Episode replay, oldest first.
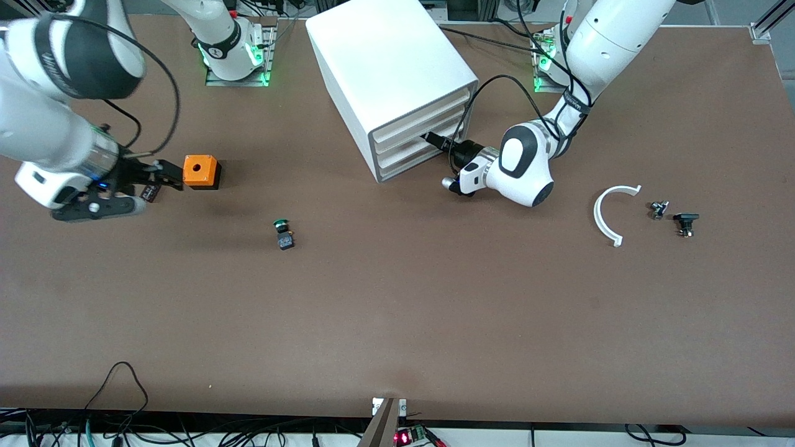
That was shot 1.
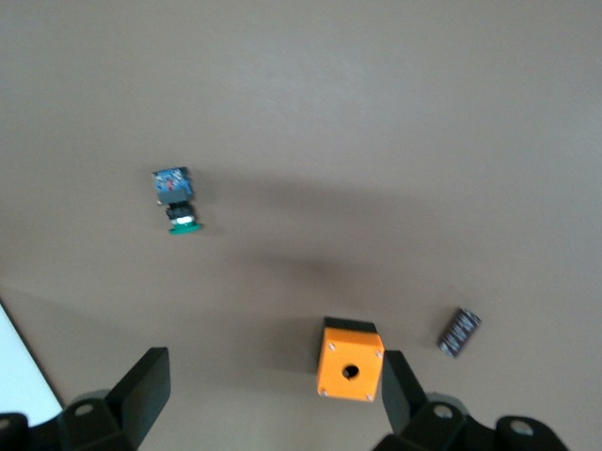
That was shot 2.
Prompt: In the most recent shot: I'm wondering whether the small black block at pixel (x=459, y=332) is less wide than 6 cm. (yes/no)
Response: Yes

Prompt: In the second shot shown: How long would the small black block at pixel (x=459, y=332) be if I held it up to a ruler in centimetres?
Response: 6.4 cm

